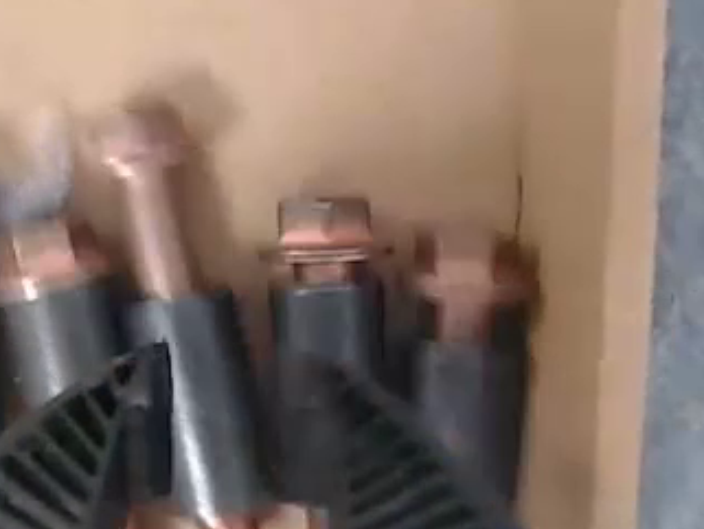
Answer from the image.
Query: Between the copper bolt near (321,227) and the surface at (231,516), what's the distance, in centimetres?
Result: Roughly 4.9 centimetres in a straight line.
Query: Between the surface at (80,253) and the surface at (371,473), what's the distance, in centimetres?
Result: Roughly 7.3 centimetres in a straight line.
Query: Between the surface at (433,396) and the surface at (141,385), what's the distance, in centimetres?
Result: Roughly 5.9 centimetres in a straight line.
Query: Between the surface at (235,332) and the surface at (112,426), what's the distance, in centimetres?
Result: Roughly 5.2 centimetres in a straight line.
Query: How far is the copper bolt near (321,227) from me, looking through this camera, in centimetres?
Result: It's about 16.3 centimetres away.
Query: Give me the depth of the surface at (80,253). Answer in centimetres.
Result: It's roughly 16.0 centimetres from the lens.
